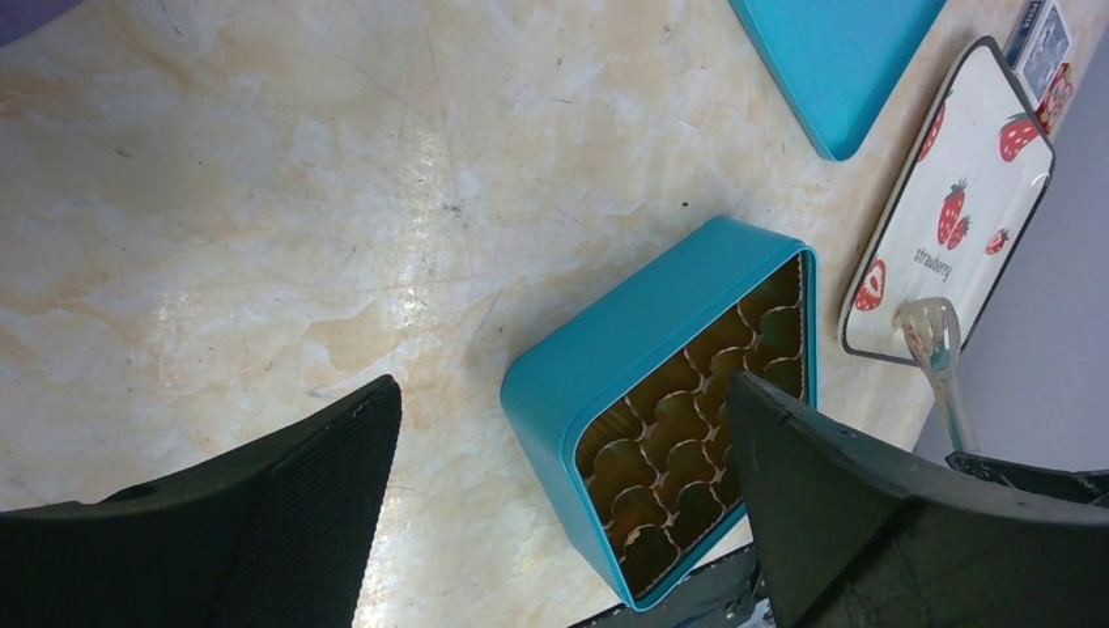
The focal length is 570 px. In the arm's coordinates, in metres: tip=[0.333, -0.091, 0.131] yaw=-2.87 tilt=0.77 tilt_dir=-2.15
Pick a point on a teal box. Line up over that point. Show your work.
Teal box: at (614, 391)
Going straight down, the gripper lands at: (400, 274)
Gap right in the picture ≈ 0.072 m
Gap up in the picture ≈ -0.054 m
Picture right, in the arm's axes = (cos(yaw), sin(yaw)) = (cos(-2.87), sin(-2.87)) = (-0.963, -0.268)
Picture up, in the arm's axes = (-sin(yaw), cos(yaw)) = (0.268, -0.963)
Move = gap right × picture right + gap up × picture up = 0.072 × (-0.963, -0.268) + (-0.054) × (0.268, -0.963) = (-0.084, 0.033) m
New position = tip + move = (0.333, -0.091) + (-0.084, 0.033) = (0.249, -0.058) m
Distance to move = √((-0.084)² + 0.033²) = 0.090 m
Lined up to begin with (within 0.02 m)? 0.090 ≥ 0.02, so no
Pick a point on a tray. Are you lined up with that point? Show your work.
Tray: at (837, 46)
Going straight down, the gripper lands at: (400, 274)
Gap right in the picture ≈ 0.285 m
Gap up in the picture ≈ 0.096 m
Picture right, in the arm's axes = (cos(yaw), sin(yaw)) = (cos(-2.87), sin(-2.87)) = (-0.963, -0.268)
Picture up, in the arm's axes = (-sin(yaw), cos(yaw)) = (0.268, -0.963)
Move = gap right × picture right + gap up × picture up = 0.285 × (-0.963, -0.268) + 0.096 × (0.268, -0.963) = (-0.249, -0.169) m
New position = tip + move = (0.333, -0.091) + (-0.249, -0.169) = (0.084, -0.260) m
Distance to move = √((-0.249)² + (-0.169)²) = 0.301 m
Lined up (within 0.02 m)? 0.301 ≥ 0.02, so no
